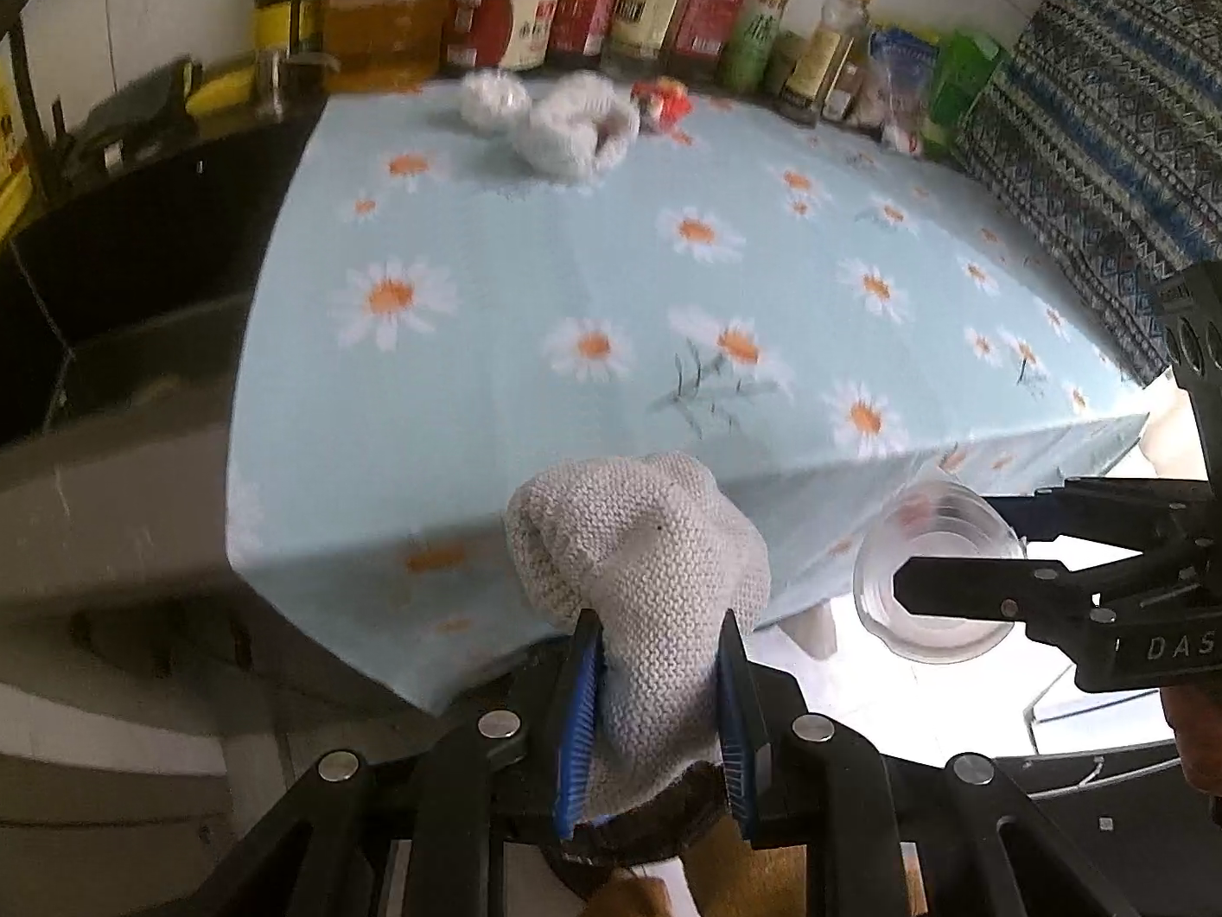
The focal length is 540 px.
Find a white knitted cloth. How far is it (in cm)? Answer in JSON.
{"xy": [646, 542], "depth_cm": 11.1}
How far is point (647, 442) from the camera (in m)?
0.220
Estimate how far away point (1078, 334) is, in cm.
45.9
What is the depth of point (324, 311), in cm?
20.5
